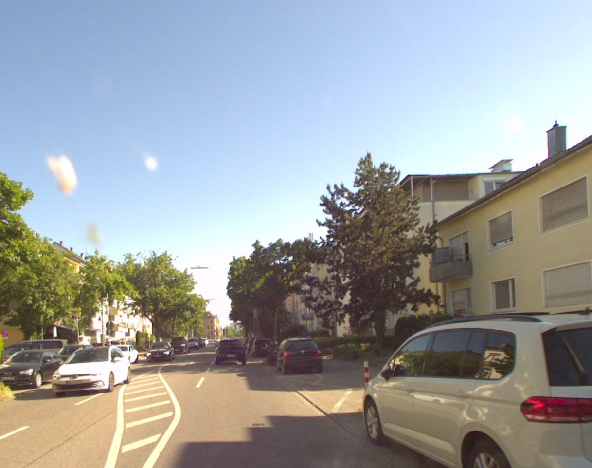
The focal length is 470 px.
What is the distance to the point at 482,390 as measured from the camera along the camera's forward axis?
398 centimetres

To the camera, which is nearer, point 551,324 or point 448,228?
point 551,324

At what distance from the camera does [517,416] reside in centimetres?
359

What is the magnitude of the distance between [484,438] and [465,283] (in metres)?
26.0

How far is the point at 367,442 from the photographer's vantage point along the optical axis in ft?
21.1

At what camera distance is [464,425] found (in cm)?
415

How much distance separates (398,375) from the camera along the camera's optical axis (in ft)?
18.7

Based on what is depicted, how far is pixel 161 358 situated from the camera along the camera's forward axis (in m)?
32.2

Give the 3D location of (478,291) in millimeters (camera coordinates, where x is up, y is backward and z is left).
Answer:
(-3230, -27252, -9595)

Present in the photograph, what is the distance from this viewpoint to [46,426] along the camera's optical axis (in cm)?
763

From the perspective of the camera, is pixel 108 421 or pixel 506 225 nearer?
pixel 108 421

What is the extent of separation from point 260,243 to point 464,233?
38.8ft

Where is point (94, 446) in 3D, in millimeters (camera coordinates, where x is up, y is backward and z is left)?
(-2961, -6032, 2900)

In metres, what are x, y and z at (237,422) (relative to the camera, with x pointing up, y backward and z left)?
(-3.28, -7.90, 1.04)

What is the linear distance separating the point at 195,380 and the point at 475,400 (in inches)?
552

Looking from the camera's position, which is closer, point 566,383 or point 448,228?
point 566,383

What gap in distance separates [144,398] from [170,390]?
2004 millimetres

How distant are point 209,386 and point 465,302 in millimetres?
18972

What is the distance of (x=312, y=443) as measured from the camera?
252 inches

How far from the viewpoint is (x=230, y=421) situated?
26.5ft

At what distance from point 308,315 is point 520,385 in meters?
68.6

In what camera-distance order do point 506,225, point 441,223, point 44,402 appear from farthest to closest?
point 441,223
point 506,225
point 44,402

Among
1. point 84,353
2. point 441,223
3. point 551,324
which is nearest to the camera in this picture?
point 551,324
